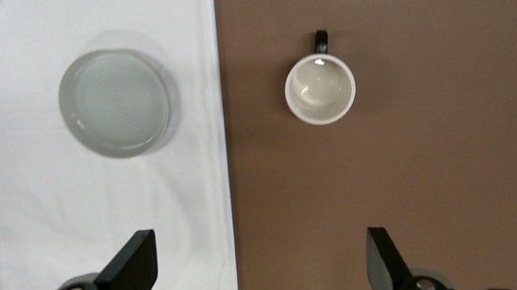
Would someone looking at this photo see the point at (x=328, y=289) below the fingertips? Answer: Yes.
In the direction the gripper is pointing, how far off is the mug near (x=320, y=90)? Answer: 40.9 centimetres from the fingertips.
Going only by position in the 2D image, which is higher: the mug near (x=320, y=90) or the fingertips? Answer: In the 2D image, the mug near (x=320, y=90) appears higher than the fingertips.
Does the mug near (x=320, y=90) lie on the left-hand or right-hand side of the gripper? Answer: Going by the photo, right.
